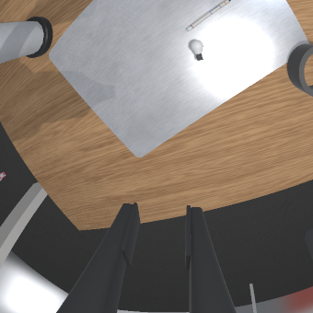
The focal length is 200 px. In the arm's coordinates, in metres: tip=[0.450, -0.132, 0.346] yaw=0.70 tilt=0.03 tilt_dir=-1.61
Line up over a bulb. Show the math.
Bulb: at (197, 49)
Going straight down, the gripper lands at: (183, 86)
Gap right in the image: about 0.022 m
Gap up in the image: about 0.071 m
Image right, in the arm's axes = (cos(yaw), sin(yaw)) = (cos(0.70), sin(0.70)) = (0.765, 0.644)
Image up, in the arm's axes = (-sin(yaw), cos(yaw)) = (-0.644, 0.765)
Move = gap right * image right + gap up * image up = 0.022 * (0.765, 0.644) + 0.071 * (-0.644, 0.765) = (-0.029, 0.068) m
Target = tip + move = (0.450, -0.132) + (-0.029, 0.068) = (0.421, -0.064) m
Distance to move = sqrt((-0.029)^2 + 0.068^2) = 0.074 m
Lined up to begin with (within 0.02 m)? 0.074 >= 0.02, so no
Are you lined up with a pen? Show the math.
Pen: at (208, 14)
Going straight down, the gripper lands at: (183, 86)
Gap right in the image: about 0.038 m
Gap up in the image: about 0.134 m
Image right, in the arm's axes = (cos(yaw), sin(yaw)) = (cos(0.70), sin(0.70)) = (0.765, 0.644)
Image up, in the arm's axes = (-sin(yaw), cos(yaw)) = (-0.644, 0.765)
Move = gap right * image right + gap up * image up = 0.038 * (0.765, 0.644) + 0.134 * (-0.644, 0.765) = (-0.057, 0.127) m
Target = tip + move = (0.450, -0.132) + (-0.057, 0.127) = (0.393, -0.005) m
Distance to move = sqrt((-0.057)^2 + 0.127^2) = 0.139 m
Lined up (within 0.02 m)? 0.139 >= 0.02, so no
